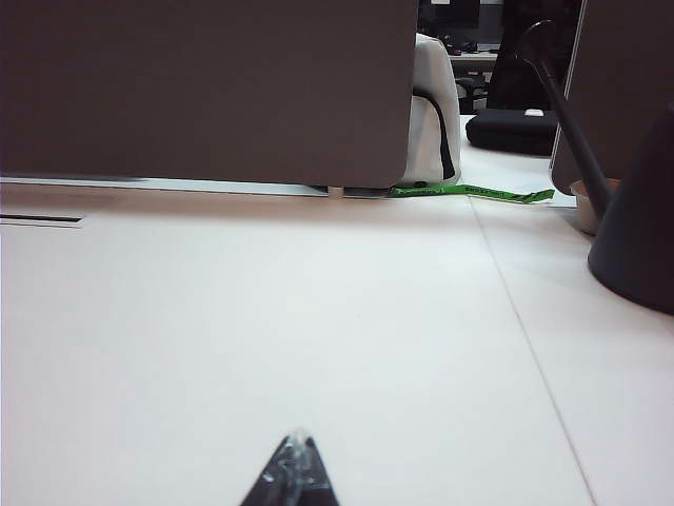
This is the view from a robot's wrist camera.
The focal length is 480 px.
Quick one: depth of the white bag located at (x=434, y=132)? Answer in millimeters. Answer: ~730 mm
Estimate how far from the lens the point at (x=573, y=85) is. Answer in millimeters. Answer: ~634 mm
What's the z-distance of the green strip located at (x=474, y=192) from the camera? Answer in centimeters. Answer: ~73.7 cm
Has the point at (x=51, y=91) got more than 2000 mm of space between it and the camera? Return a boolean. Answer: false
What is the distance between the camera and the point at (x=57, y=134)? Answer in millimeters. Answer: ~695 mm
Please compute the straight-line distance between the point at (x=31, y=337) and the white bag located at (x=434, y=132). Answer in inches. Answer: ~22.7 in
